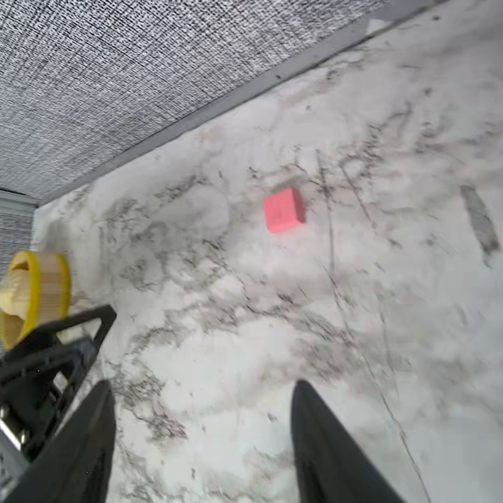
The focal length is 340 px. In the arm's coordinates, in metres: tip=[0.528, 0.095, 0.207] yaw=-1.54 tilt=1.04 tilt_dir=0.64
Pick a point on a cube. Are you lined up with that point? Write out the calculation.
Cube: at (283, 211)
Where the gripper would land if it went straight down: (401, 356)
Offset right in the image ≈ -0.070 m
Offset up in the image ≈ 0.105 m
Image right, in the arm's axes = (cos(yaw), sin(yaw)) = (cos(-1.54), sin(-1.54)) = (0.031, -1.000)
Image up, in the arm's axes = (-sin(yaw), cos(yaw)) = (1.000, 0.031)
Move = offset right · image right + offset up · image up = -0.070 · (0.031, -1.000) + 0.105 · (1.000, 0.031) = (0.103, 0.073) m
New position = tip + move = (0.528, 0.095) + (0.103, 0.073) = (0.631, 0.168) m
Length of the move = √(0.103² + 0.073²) = 0.126 m
Lined up (within 0.02 m)? 0.126 ≥ 0.02, so no
